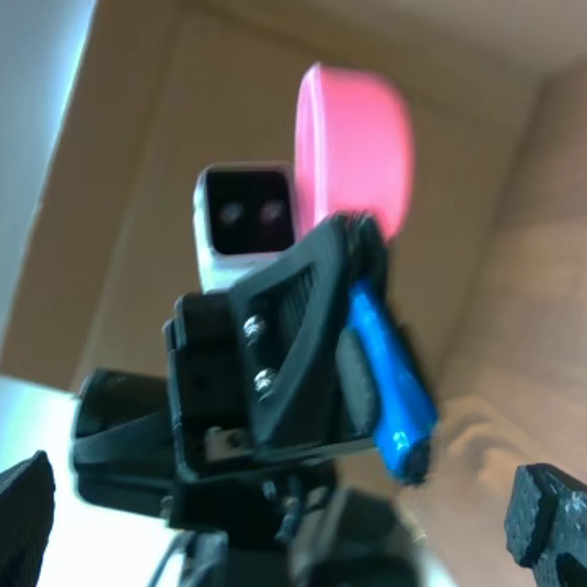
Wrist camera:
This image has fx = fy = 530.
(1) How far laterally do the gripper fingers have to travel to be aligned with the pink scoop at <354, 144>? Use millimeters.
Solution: 20 mm to the right, approximately.
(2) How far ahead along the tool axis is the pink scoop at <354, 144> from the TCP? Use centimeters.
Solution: The pink scoop at <354, 144> is 9.7 cm ahead.
